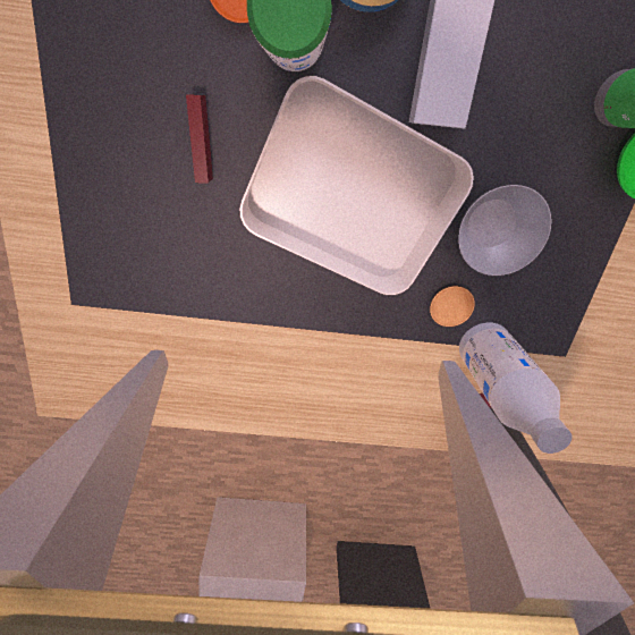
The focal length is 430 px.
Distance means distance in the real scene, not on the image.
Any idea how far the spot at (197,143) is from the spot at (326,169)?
Around 4.9 in
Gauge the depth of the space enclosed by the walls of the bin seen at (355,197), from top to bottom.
Around 1.9 in
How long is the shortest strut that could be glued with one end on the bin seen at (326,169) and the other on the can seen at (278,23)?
Around 0.3 in
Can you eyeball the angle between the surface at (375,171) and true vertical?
Around 90 deg
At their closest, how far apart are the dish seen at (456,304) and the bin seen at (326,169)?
Around 2.0 in
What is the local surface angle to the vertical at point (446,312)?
Around 89 deg
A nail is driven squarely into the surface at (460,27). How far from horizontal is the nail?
Around 90 deg
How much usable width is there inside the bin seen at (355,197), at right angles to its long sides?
Around 5.6 in
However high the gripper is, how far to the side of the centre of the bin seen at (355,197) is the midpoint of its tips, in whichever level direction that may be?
Around 1.9 in
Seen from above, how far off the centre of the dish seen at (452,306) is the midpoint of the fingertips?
Around 8.3 in
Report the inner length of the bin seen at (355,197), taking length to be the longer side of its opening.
Around 7.2 in
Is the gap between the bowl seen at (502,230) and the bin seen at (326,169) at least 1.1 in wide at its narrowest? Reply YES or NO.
NO
